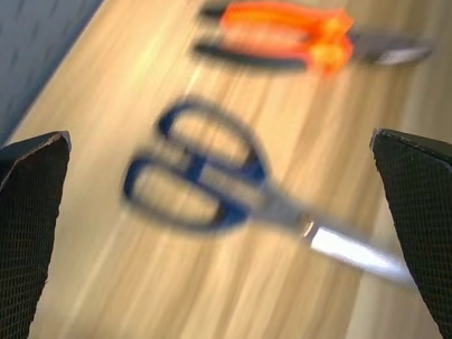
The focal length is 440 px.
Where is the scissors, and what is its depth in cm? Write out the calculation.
Location: (327, 38)
Endpoints: (220, 28), (430, 51)
Size in the image = √((430 − 220)² + (51 − 28)²) = 211 px
Physical size ≈ 13.5 cm
Depth = focal length × physical size ÷ size in the image = 440 × 13.5 ÷ 211 = 28.2 cm
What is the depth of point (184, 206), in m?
0.248
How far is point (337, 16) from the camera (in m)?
0.296
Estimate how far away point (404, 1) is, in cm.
29.8
